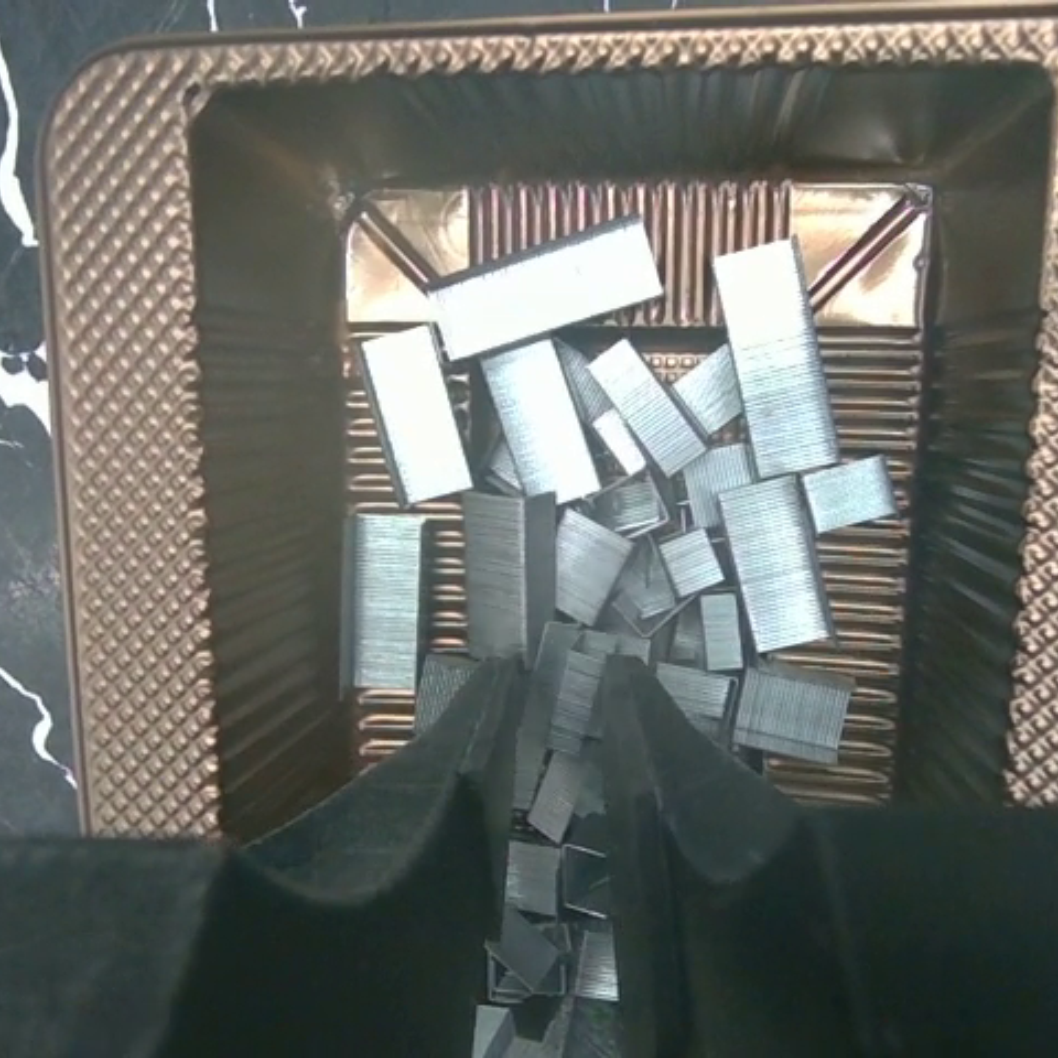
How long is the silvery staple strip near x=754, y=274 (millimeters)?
34 mm
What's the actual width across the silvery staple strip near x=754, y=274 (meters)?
0.012 m
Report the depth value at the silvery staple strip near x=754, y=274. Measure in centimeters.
14.2 cm
